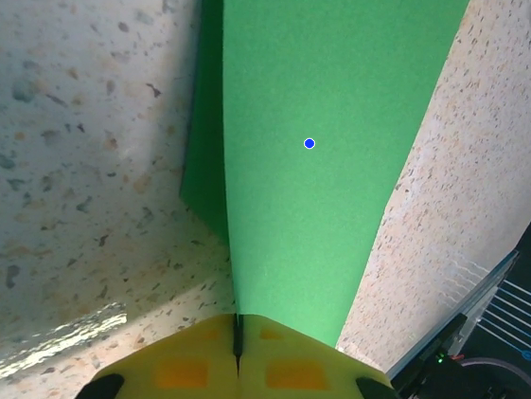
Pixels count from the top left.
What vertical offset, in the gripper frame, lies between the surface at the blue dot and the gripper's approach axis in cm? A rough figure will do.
4 cm up

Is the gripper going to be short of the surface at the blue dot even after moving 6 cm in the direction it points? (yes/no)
No

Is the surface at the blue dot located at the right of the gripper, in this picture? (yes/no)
Yes

